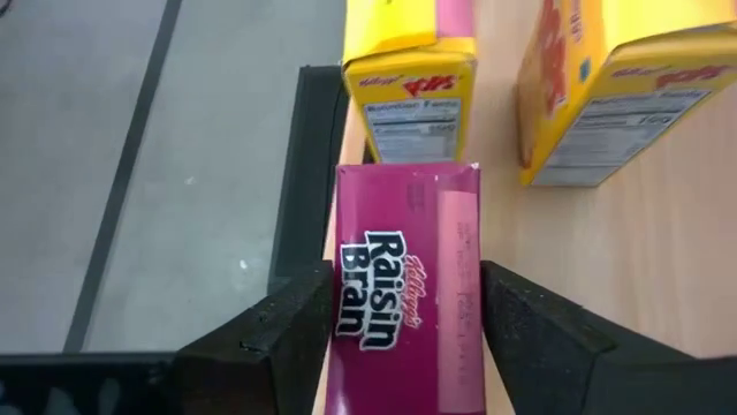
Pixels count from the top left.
**Question:** Which one is more in the foreground, the surface at (17, 114) or the surface at (356, 97)? Answer in a sentence.
**Answer:** Of the two, the surface at (17, 114) and the surface at (356, 97), the one nearest the camera is the surface at (356, 97).

**Question:** From the camera, how far is the surface at (371, 122) in inches? Answer in a sentence.
**Answer:** The distance from the camera to the surface at (371, 122) is 5.9 inches.

**Question:** Now determine: the surface at (324, 293) or the surface at (61, 55), which is farther from the camera? Answer in a sentence.
**Answer:** Between the surface at (324, 293) and the surface at (61, 55), the greater distance from the camera belongs to the surface at (61, 55).

**Question:** What distance separates the surface at (691, 111) from the camera in inches? Answer in a sentence.
**Answer:** The distance between the lens and the surface at (691, 111) is 5.1 inches.

**Question:** The surface at (438, 108) closer than 10 inches to the lens? (Y/N)
**Answer:** Y

**Question:** Now find how far the surface at (356, 97) is from the surface at (61, 55). I need it in inches. Answer in a sentence.
**Answer:** The vector from the surface at (61, 55) to the surface at (356, 97) has a length of 80.5 inches.

**Question:** How far is the surface at (371, 122) from the surface at (438, 108) in inches? Answer in a sentence.
**Answer:** The 3D distance between the surface at (371, 122) and the surface at (438, 108) comes to 1.1 inches.

